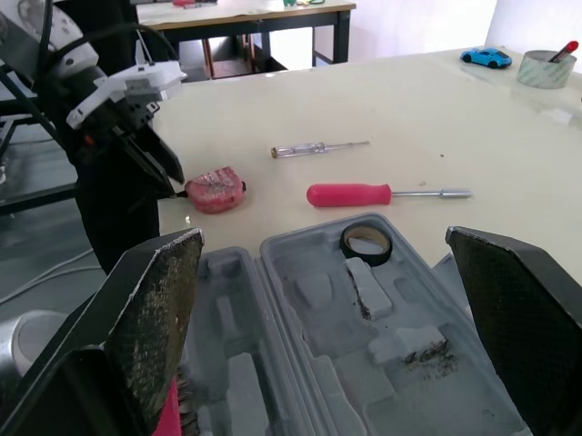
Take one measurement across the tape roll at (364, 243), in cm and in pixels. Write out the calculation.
Physical size ≈ 4.4 cm
Opposite edges: (341, 235), (391, 252)
Size in the image = √((391 − 341)² + (252 − 235)²) = 53 px
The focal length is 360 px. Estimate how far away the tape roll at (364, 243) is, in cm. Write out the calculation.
Distance = focal length × physical size / size in the image = 360 × 4.4 / 53 = 29.9 cm
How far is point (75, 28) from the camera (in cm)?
30.7
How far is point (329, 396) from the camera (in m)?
0.20
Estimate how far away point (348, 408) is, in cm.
19.9
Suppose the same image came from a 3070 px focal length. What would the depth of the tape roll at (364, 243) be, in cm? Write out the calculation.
Distance = focal length × physical size / size in the image = 3070 × 4.4 / 53 = 254.9 cm
